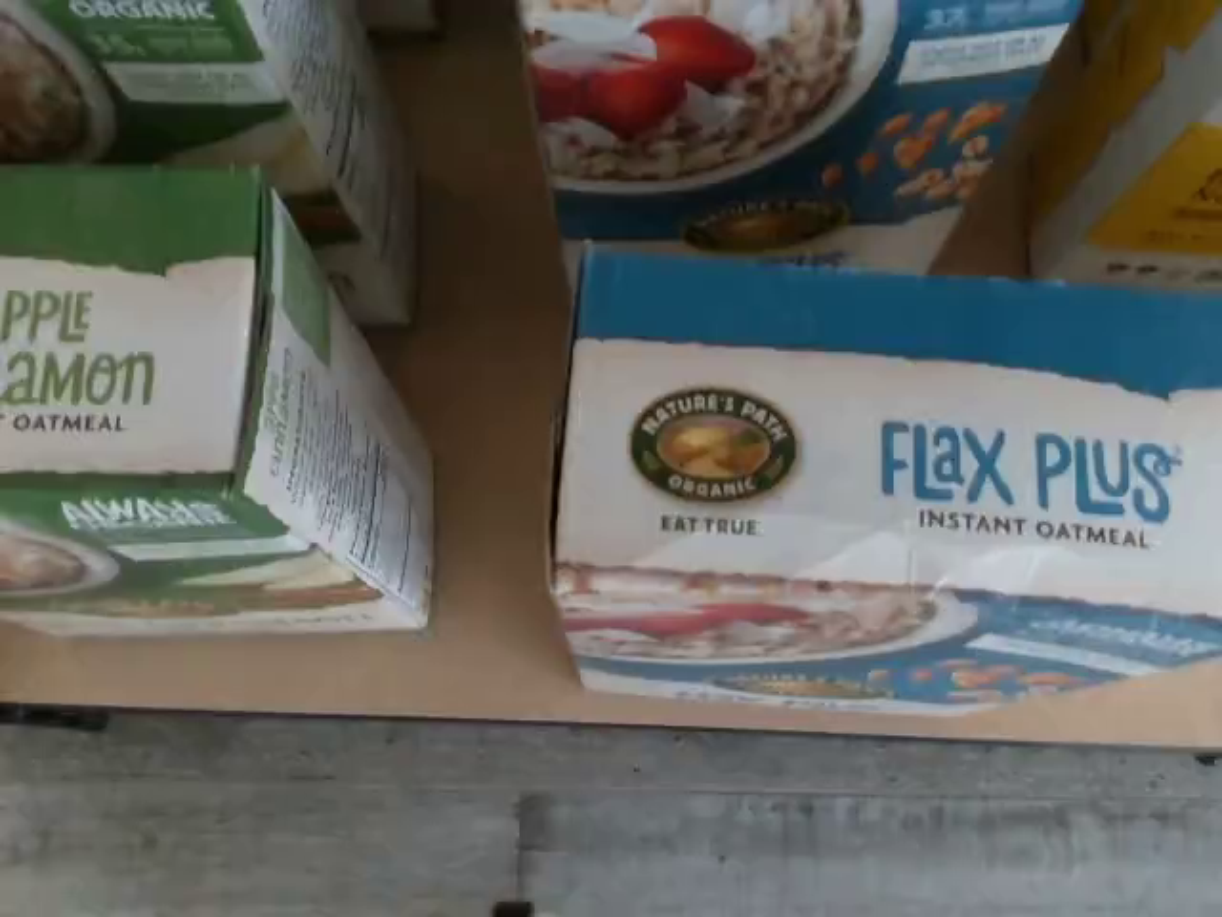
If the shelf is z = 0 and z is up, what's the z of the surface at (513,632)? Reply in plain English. It's 0 millimetres up.
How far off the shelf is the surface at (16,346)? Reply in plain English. It's 202 millimetres up.
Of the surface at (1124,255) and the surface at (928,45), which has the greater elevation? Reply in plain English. It's the surface at (928,45).
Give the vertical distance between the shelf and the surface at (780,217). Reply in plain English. Its height is 88 millimetres.
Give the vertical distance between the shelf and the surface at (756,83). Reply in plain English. It's 156 millimetres up.
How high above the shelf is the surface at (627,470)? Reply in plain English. Its height is 205 millimetres.
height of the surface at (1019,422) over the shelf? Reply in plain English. It's 206 millimetres up.
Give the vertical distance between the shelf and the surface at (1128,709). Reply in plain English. It's 0 millimetres up.
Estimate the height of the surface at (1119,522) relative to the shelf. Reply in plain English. Its height is 207 millimetres.
